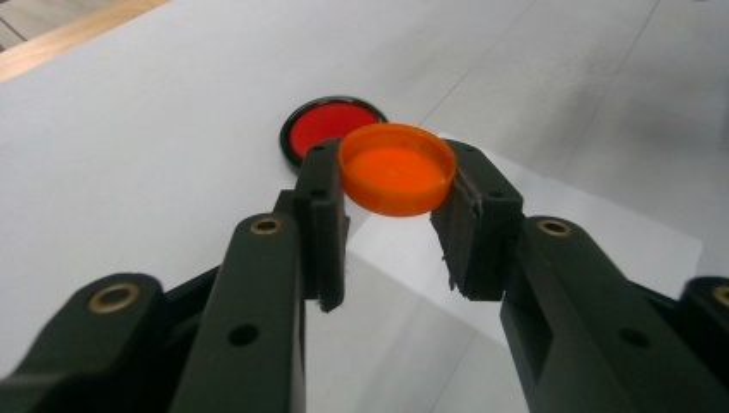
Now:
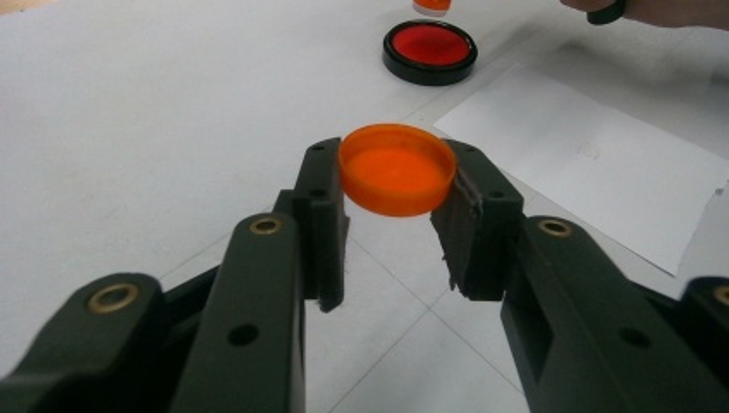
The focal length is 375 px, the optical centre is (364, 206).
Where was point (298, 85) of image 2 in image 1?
[181, 215]
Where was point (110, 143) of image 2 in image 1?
out of view
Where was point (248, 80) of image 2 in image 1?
[120, 219]
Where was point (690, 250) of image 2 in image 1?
hidden
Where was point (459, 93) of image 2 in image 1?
hidden
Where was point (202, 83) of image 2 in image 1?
[61, 235]
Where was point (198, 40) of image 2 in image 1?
[61, 168]
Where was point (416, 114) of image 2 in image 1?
hidden
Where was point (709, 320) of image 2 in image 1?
on the gripper
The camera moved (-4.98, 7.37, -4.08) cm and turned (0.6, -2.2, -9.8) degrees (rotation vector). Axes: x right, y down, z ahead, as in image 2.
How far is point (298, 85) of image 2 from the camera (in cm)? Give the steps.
Match in image 1: (181, 215)
Lens distortion: small
Corrected for the turn = (181, 215) rotated by (-0.6, 2.2, 9.8) degrees = (199, 189)
Parallax in y = 189 - 85 = 104 px
Pixels from centre = 189 - 206 = -17 px
Depth = (focal length * move down - pixels from centre * move ahead) / parallax = (375 * 7.37 - (-17) * (-4.08)) / 104 = (2763.75 - 69.36) / 104 = 2694.39 / 104 = 25.9 cm
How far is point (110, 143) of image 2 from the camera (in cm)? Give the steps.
Match in image 1: out of view, so can't triangulate
Estimated depth ~ 21.5 cm
